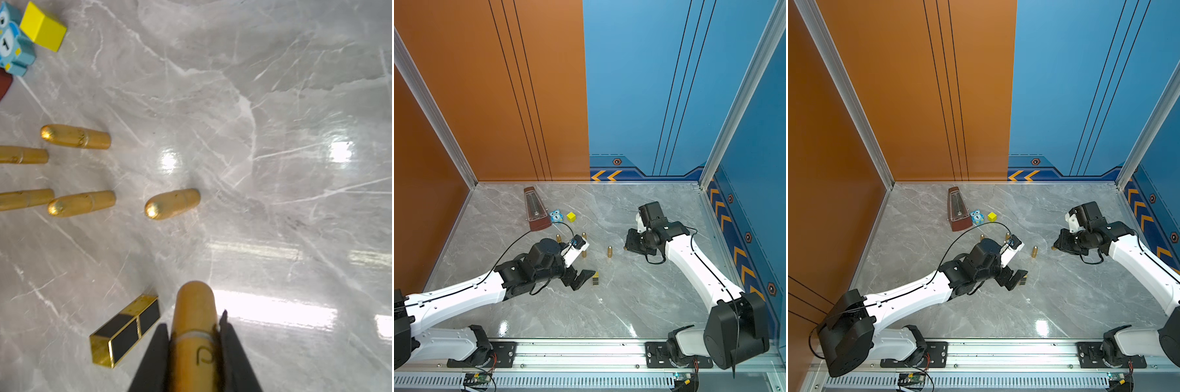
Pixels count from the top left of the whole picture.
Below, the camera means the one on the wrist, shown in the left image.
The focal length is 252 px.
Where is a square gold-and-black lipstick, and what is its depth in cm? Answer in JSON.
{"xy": [125, 335], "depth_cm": 21.9}
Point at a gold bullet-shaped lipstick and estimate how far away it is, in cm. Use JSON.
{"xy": [194, 339], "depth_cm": 8.2}
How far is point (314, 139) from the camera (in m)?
0.198
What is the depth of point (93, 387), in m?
0.324
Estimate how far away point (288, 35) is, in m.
0.200
